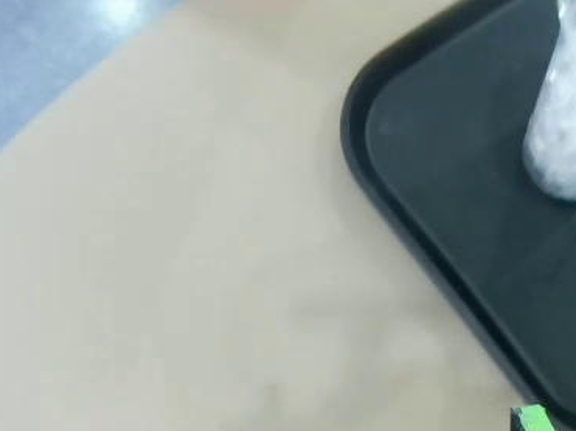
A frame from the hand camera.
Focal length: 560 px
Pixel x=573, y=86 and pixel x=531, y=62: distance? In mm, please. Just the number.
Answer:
153
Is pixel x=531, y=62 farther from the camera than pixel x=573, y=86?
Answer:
Yes.
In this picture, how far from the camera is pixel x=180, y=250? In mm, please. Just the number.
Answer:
341
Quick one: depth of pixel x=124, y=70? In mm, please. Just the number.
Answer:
377
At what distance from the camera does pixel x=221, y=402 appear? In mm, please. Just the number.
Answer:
313
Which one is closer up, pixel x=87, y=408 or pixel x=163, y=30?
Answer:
pixel x=87, y=408
